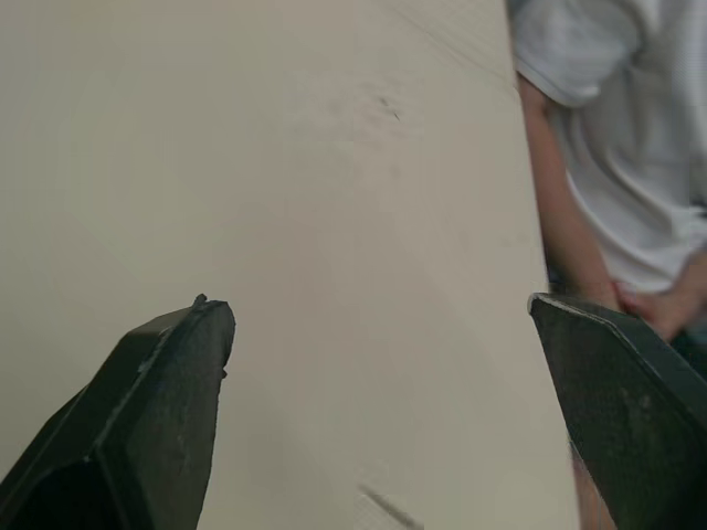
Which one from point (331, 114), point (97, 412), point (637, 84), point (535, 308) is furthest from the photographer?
point (637, 84)

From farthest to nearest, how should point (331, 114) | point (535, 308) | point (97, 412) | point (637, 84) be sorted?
1. point (637, 84)
2. point (331, 114)
3. point (535, 308)
4. point (97, 412)

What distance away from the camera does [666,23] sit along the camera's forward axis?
20.34 inches

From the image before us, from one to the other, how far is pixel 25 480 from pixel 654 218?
29.18 inches

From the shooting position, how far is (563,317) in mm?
87

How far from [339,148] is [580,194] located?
523 millimetres

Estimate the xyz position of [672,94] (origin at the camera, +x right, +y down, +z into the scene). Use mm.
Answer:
(399, -216, 535)

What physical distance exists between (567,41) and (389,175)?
44.6 centimetres

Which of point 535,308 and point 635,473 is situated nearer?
point 635,473

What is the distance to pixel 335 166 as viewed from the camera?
23.2 cm

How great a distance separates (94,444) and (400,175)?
0.767ft

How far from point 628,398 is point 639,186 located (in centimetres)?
66.2

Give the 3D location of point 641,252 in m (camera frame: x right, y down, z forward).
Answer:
(0.419, -0.020, 0.623)

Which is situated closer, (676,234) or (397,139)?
(397,139)

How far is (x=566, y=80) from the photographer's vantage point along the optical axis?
1.871ft

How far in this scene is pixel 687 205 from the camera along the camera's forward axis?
599mm

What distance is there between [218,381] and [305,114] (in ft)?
0.590

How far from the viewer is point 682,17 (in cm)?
51.0

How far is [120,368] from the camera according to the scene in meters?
0.064

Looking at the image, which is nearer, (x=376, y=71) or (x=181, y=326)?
(x=181, y=326)

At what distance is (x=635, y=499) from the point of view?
66mm

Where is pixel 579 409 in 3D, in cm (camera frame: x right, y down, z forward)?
(4.3, 2.7, 8.1)

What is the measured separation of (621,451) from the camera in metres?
0.068
